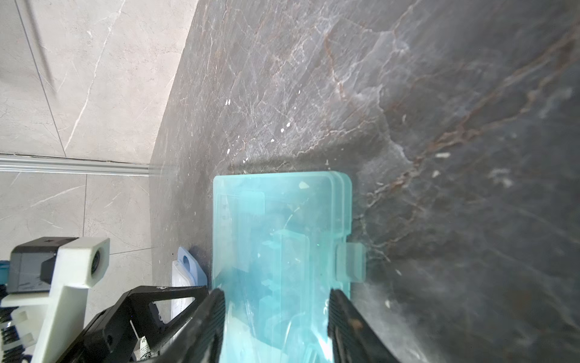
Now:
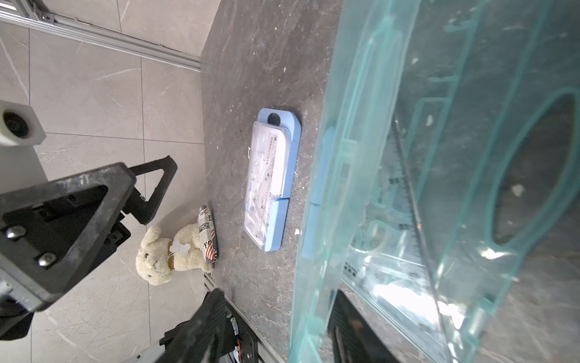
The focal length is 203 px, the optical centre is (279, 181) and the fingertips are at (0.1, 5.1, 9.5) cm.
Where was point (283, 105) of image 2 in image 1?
[196, 246]
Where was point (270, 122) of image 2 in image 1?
[184, 261]
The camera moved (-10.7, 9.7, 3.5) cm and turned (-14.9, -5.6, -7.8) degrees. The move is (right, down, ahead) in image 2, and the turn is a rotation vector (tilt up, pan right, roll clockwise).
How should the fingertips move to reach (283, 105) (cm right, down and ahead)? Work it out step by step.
Same point in image 1: (196, 246)
Lens distortion: small, but non-square pixels can throw off triangulation
Depth by eye ≈ 29.8 cm
Right of the camera ≈ 0.6 cm
Down from the camera ≈ -10.4 cm
From the fingertips = (right, down, depth) - fingertips = (0.6, -10.4, 29.8) - (0.1, 5.1, 9.5) = (0.5, -15.5, 20.3) cm
Would the fingertips close on that exact spot? no
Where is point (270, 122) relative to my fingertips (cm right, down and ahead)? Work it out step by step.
Same point in image 1: (184, 261)
Lens distortion: small, but non-square pixels can throw off triangulation
Depth by eye ≈ 31.3 cm
Right of the camera ≈ -1.4 cm
Down from the camera ≈ -8.6 cm
From the fingertips = (right, down, depth) - fingertips = (-1.4, -8.6, 31.3) - (0.1, 5.1, 9.5) = (-1.5, -13.7, 21.8) cm
Would the fingertips close on that exact spot? no
